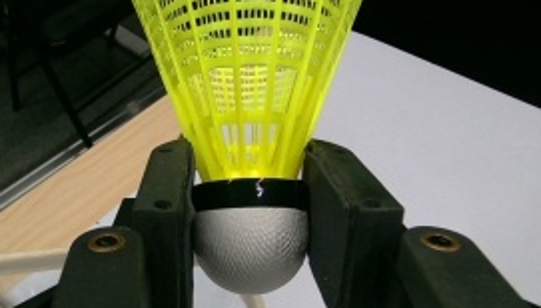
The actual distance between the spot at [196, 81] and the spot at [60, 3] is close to 108.5cm.
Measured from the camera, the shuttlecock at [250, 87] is 8.5cm away.
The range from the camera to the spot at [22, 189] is 118.2cm.
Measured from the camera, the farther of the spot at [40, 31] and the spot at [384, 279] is the spot at [40, 31].
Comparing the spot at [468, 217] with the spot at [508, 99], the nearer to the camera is the spot at [468, 217].
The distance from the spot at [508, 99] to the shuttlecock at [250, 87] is 49.4cm.
